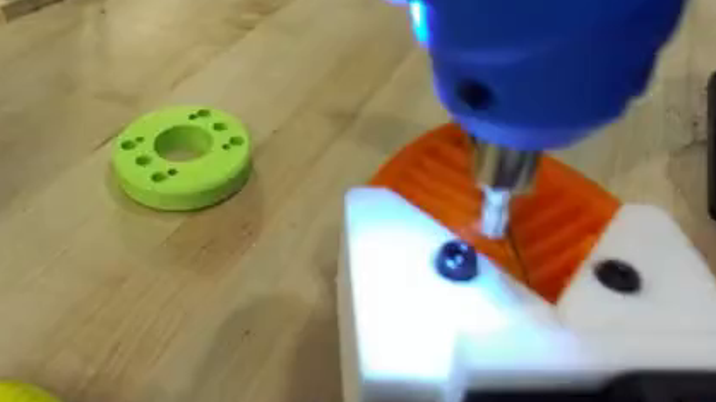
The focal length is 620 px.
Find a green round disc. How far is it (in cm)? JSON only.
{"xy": [180, 163], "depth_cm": 39.3}
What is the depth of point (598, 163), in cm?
45.0
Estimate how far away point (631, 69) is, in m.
0.118
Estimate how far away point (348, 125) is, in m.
0.467
